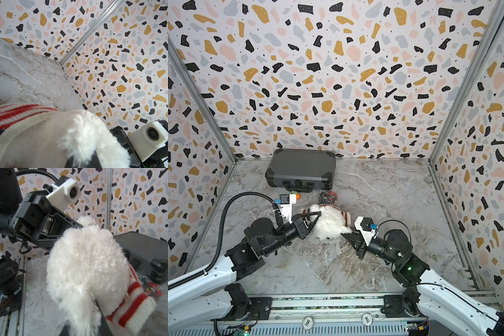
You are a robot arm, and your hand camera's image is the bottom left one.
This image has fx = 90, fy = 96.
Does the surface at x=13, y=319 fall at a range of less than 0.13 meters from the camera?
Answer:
no
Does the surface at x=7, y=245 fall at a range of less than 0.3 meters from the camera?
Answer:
no
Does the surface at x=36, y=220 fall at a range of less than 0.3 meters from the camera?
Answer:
yes
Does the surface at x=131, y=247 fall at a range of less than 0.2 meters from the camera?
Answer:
no
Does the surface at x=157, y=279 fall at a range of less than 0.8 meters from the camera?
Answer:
yes
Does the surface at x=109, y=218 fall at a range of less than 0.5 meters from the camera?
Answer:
no
